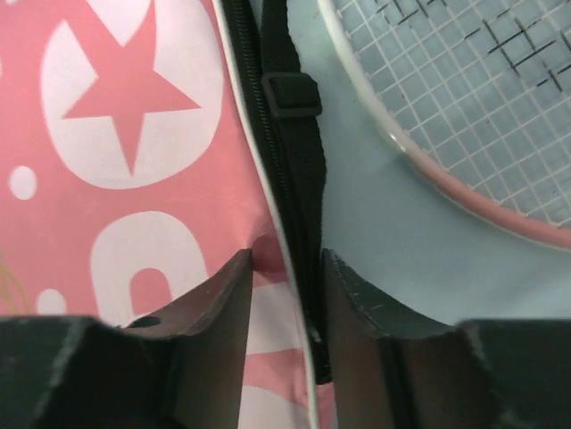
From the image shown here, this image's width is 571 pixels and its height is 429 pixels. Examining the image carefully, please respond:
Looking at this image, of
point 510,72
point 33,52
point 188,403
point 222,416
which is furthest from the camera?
point 33,52

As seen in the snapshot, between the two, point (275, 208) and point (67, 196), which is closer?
point (275, 208)

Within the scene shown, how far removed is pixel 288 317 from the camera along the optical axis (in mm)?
169

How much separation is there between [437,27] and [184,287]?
0.171 m

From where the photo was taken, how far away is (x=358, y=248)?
0.162m

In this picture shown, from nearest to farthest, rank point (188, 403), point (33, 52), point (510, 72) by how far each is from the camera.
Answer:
1. point (188, 403)
2. point (510, 72)
3. point (33, 52)

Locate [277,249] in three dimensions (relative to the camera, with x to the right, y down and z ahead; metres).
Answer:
(-0.004, 0.018, 0.166)

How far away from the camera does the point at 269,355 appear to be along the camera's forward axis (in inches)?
6.83

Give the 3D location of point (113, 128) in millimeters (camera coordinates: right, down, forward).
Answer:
(-91, -45, 186)

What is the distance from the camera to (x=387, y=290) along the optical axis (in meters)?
0.159

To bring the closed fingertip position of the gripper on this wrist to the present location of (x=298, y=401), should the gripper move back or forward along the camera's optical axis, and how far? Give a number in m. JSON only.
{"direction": "forward", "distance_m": 0.024}

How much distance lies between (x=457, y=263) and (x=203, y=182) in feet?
0.412

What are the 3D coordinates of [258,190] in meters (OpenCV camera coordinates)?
(-0.012, -0.010, 0.165)

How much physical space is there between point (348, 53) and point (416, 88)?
33 millimetres

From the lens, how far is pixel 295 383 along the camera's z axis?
0.567 ft

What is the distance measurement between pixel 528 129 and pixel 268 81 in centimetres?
11.0

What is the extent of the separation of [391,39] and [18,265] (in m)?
0.242

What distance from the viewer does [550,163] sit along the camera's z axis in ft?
0.452

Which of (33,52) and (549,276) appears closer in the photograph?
(549,276)

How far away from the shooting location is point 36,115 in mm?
195

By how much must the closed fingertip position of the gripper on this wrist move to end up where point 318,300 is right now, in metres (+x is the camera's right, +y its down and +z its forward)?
(0.017, 0.023, 0.007)

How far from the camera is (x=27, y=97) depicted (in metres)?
0.193

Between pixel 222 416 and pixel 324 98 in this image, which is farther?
pixel 324 98

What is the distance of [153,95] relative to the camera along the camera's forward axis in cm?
17.9

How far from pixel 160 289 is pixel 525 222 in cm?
17.7

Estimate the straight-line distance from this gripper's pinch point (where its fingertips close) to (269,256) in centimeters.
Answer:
1.9

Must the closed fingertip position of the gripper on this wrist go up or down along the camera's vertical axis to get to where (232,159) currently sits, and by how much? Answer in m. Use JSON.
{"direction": "up", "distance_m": 0.043}
